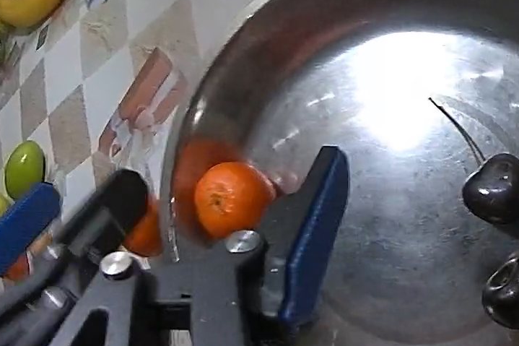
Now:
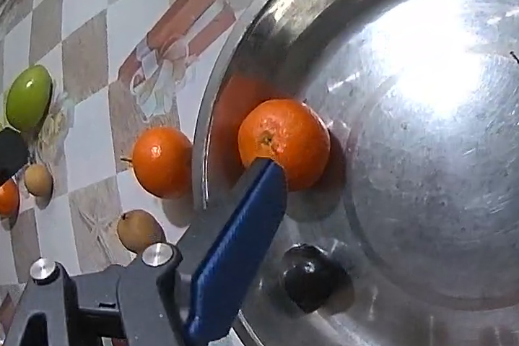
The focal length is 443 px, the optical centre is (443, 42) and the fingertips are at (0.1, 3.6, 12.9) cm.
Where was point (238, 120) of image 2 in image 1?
[194, 184]
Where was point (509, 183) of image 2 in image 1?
[441, 224]
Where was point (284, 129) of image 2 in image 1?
[230, 191]
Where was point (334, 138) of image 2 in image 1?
[282, 193]
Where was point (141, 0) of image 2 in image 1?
[110, 73]
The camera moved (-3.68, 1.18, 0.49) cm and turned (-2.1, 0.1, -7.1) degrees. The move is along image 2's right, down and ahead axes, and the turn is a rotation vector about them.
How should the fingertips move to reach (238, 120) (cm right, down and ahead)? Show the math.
Same point in image 1: (194, 184)
Lens distortion: too large to triangulate
Estimated depth ≈ 18.1 cm
Right of the camera ≈ -9.2 cm
Down from the camera ≈ 3.5 cm
Offset = (right, down, depth) − fingertips = (-9.2, 3.5, 18.1) − (0.1, 3.6, 12.9) = (-9.3, -0.1, 5.2) cm
If I closed now, would that point be between the fingertips? no
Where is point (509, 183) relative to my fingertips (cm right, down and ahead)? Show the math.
Same point in image 1: (441, 224)
Lens distortion: large, but it has little effect on this depth
Without the rotation = (441, 224) rotated by (2.1, -0.1, 7.1) degrees = (419, 204)
Shift in x = 419 − 509 = -90 px
Pixels from centre = 419 − 443 = -24 px
Depth = (focal length × move right − pixels from centre × move ahead) / shift = (443 × (-3.68) − (-24) × 0.49) / (-90) = (-1630.24 − (-11.76)) / (-90) = -1618.48 / (-90) = 18.0 cm
Right of the camera ≈ 2.8 cm
Down from the camera ≈ 6.0 cm
Offset = (right, down, depth) − fingertips = (2.8, 6.0, 18.0) − (0.1, 3.6, 12.9) = (2.7, 2.4, 5.1) cm
If I closed now, would that point be between the fingertips? no
